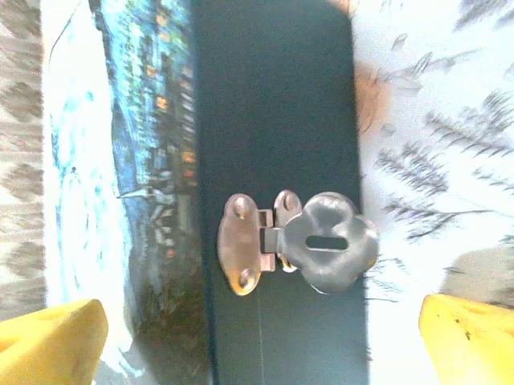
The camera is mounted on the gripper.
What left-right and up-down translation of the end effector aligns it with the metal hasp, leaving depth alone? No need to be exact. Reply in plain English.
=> Relative to where the gripper currently aims, the metal hasp lies 0in left and 1in up.
